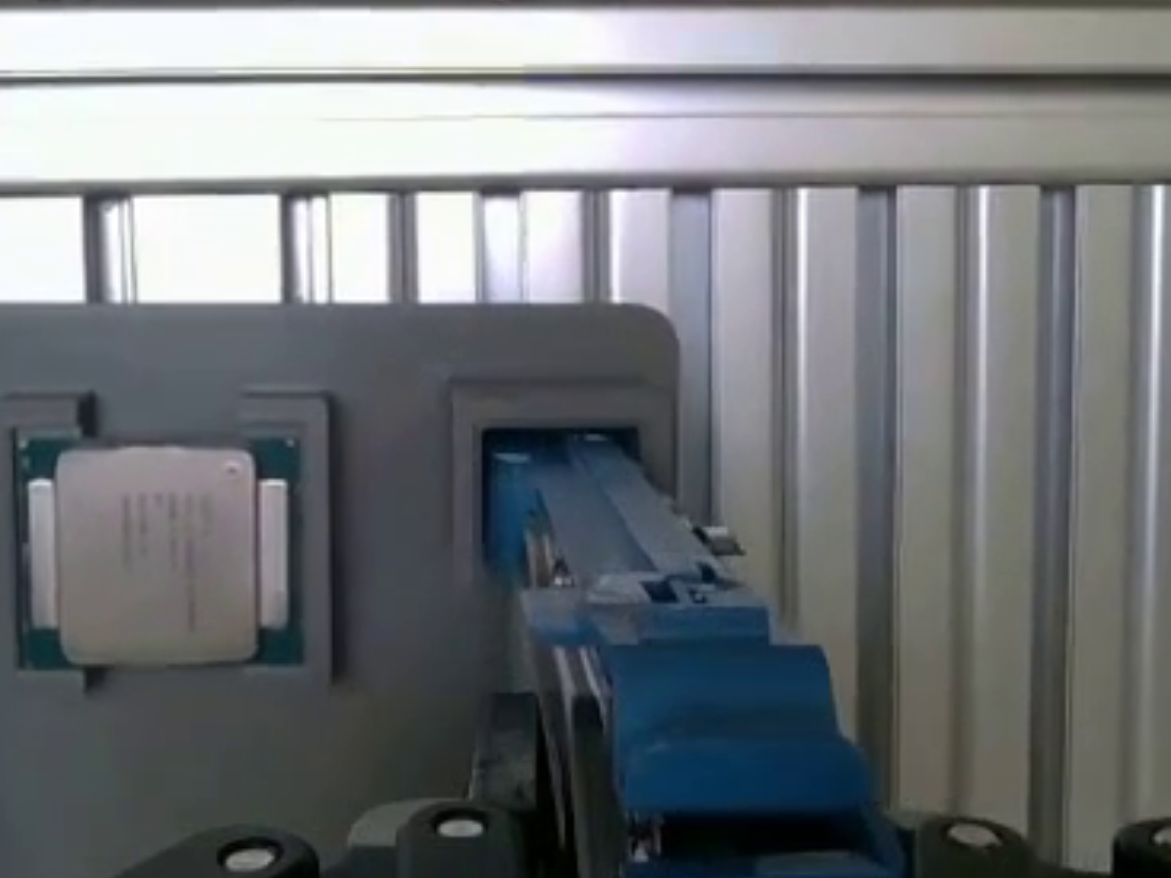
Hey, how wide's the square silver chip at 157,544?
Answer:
around 3.8 cm
